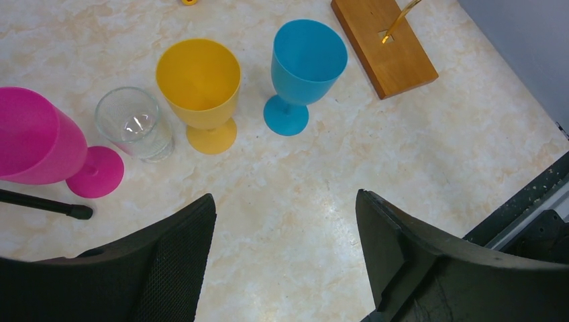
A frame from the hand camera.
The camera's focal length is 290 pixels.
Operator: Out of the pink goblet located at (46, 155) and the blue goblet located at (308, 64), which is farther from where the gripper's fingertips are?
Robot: blue goblet
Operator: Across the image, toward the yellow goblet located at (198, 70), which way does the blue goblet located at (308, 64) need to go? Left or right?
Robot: left
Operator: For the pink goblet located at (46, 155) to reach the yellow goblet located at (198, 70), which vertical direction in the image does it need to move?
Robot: up
